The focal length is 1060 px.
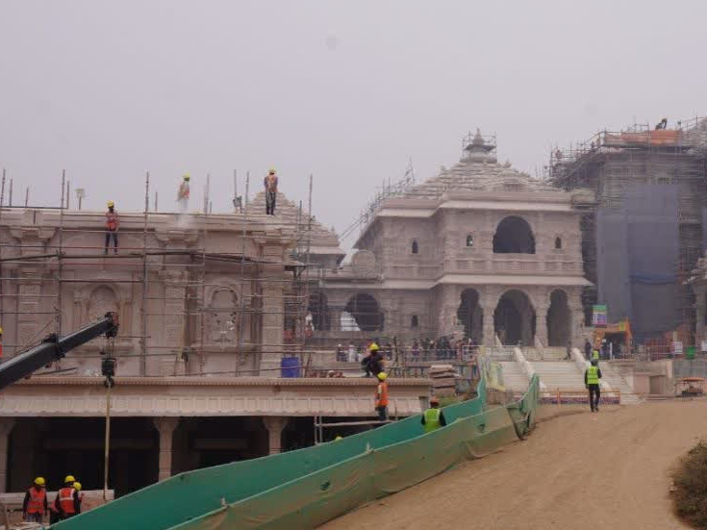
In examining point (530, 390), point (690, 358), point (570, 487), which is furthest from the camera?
point (690, 358)

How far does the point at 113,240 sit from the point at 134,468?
21.6 feet

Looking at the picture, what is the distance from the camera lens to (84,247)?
2933 cm

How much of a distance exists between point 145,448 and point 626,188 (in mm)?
34981

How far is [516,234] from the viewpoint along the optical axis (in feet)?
200

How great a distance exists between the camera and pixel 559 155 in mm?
68070

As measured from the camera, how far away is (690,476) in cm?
1698

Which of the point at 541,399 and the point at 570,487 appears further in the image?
the point at 541,399

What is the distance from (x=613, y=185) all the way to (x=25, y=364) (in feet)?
153

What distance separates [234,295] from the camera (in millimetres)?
31353

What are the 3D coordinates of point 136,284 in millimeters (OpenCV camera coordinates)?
(-6247, 554, 30686)

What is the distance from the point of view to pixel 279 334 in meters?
31.9

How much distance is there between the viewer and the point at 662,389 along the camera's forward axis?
1571 inches

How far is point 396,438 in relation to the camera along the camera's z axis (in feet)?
67.6

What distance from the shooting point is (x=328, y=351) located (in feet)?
134

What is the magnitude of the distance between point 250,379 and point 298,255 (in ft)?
75.8

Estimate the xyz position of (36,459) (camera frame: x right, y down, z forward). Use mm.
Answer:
(-8671, 5309, 29174)

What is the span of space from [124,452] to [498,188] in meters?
31.7

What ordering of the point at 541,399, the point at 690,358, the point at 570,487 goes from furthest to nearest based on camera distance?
the point at 690,358 → the point at 541,399 → the point at 570,487

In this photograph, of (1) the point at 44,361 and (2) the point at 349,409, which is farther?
(2) the point at 349,409

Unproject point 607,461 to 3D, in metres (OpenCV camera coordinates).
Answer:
(4.79, 3.70, 20.00)

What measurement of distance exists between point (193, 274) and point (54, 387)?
20.5 ft
